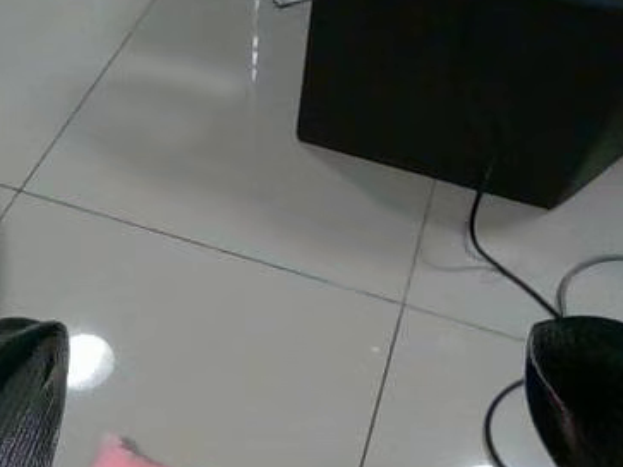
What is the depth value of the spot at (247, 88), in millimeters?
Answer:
1070
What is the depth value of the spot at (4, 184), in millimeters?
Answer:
924
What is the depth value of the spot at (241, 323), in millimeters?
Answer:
829
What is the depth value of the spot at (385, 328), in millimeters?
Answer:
844
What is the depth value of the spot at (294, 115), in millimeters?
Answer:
1042
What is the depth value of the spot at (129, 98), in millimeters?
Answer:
1040
